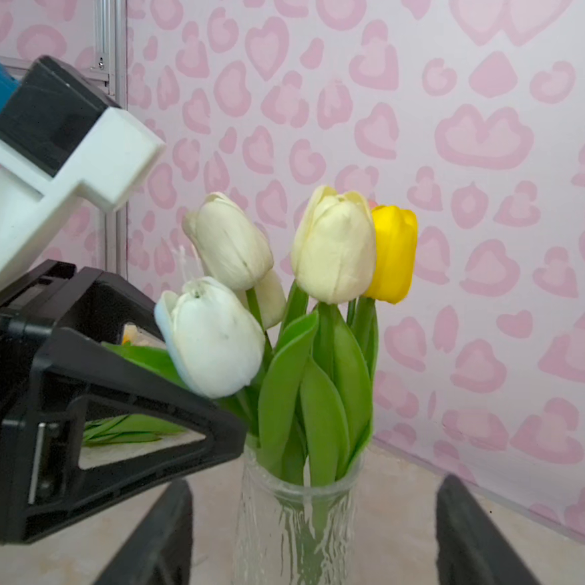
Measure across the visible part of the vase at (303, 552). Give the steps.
Actual size ~ 6.2 cm
Edge pixels: (236, 546), (349, 557)
Size in pixels = sqrt((349 - 236)**2 + (557 - 546)**2) = 114 px
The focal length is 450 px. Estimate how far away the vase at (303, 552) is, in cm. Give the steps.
Distance from the camera = focal length * actual size / size in pixels = 450 * 6.2 / 114 = 24.5 cm
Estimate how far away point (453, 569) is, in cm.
8.0
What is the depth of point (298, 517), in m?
0.23
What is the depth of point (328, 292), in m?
0.19
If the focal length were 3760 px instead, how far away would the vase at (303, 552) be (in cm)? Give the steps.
Distance from the camera = focal length * actual size / size in pixels = 3760 * 6.2 / 114 = 204.5 cm
